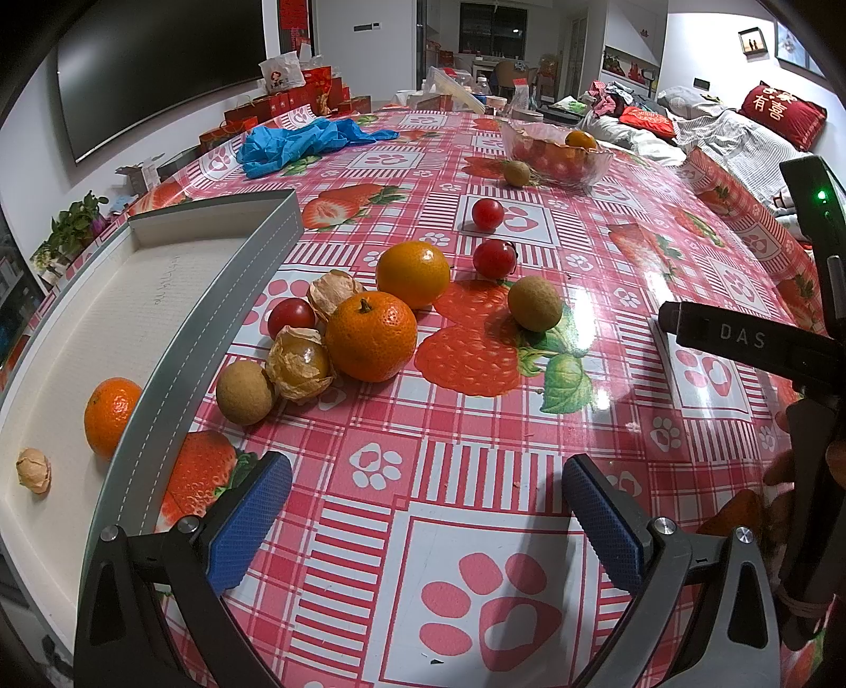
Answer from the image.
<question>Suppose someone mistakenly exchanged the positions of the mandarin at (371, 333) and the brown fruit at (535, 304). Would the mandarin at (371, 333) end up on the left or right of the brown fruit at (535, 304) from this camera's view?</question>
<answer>Right.</answer>
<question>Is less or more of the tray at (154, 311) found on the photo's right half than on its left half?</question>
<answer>Less.</answer>
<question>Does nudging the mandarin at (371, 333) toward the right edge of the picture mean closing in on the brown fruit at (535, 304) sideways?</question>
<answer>Yes.</answer>
